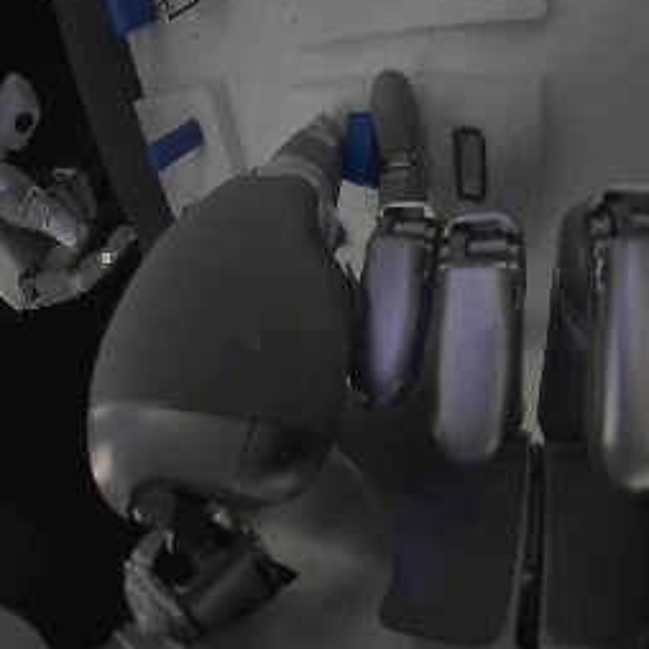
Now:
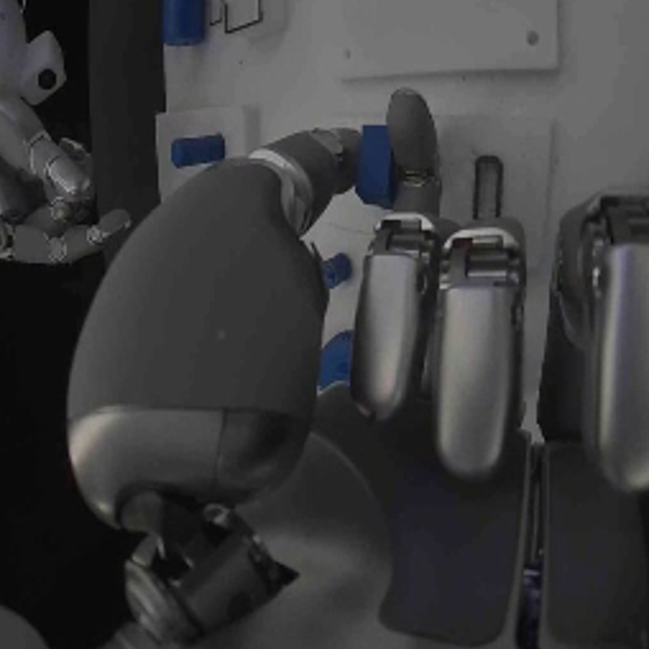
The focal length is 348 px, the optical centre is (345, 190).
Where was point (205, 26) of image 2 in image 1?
[154, 7]
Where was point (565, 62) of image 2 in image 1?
[556, 4]
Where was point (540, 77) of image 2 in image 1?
[527, 21]
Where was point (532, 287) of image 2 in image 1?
[532, 261]
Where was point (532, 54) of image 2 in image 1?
[512, 0]
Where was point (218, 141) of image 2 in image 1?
[194, 127]
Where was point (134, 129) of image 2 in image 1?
[122, 111]
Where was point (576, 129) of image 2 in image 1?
[576, 83]
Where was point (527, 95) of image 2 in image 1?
[512, 45]
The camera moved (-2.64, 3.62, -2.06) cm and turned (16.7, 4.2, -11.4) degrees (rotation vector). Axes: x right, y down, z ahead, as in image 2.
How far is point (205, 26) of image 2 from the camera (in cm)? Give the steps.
Same point in image 1: (154, 7)
Lens distortion: too large to triangulate
Estimated depth ≈ 26.0 cm
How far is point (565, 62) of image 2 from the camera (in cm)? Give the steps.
Same point in image 1: (556, 4)
Lens distortion: too large to triangulate
Estimated depth ≈ 12.2 cm
